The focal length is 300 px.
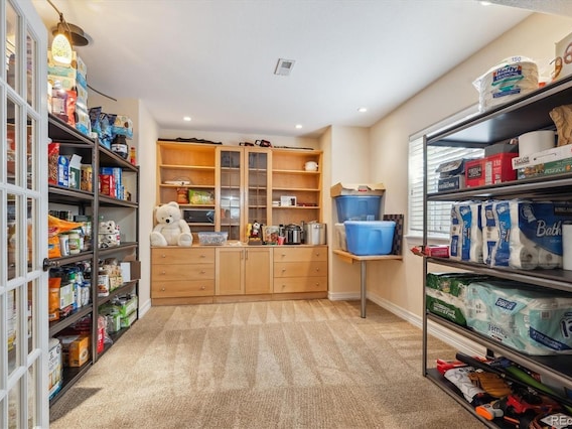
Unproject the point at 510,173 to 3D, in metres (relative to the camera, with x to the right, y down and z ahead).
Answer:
(1.17, -0.21, 1.52)

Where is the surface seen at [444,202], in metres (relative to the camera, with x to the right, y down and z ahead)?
(1.48, -0.11, 2.74)

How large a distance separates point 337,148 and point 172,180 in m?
2.46

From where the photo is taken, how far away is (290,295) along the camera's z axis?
4078 millimetres

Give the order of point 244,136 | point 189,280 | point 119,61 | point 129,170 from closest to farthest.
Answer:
point 119,61 → point 129,170 → point 189,280 → point 244,136

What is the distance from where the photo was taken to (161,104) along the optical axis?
11.3 feet

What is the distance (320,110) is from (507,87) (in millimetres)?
2267

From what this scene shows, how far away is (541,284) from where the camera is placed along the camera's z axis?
1.23 m

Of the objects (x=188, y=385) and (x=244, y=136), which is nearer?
(x=188, y=385)

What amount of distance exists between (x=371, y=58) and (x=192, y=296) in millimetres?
3330

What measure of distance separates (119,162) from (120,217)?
71 centimetres

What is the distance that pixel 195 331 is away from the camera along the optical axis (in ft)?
9.56

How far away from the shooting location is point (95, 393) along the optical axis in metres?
1.88

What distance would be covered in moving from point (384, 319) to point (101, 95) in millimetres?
3877

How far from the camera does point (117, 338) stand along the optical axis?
2693 mm

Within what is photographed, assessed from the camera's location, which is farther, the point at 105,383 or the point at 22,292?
the point at 105,383

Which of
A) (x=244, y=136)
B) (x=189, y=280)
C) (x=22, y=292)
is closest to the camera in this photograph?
(x=22, y=292)

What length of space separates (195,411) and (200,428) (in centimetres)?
16

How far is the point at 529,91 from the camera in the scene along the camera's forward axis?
1455 mm

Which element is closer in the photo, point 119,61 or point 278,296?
point 119,61

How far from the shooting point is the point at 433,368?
210 centimetres

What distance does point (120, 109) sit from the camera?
10.8ft

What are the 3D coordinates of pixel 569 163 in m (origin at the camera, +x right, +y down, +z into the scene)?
(1.16, -0.21, 1.18)
